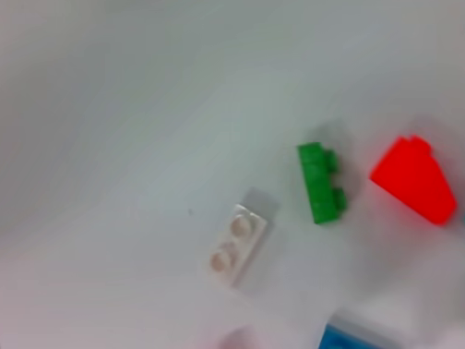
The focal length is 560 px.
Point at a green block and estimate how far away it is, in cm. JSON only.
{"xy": [319, 162], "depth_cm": 22.4}
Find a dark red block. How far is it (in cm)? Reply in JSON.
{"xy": [410, 174], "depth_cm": 21.7}
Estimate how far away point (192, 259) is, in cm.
24.1
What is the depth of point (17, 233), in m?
0.262
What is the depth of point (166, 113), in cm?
25.5
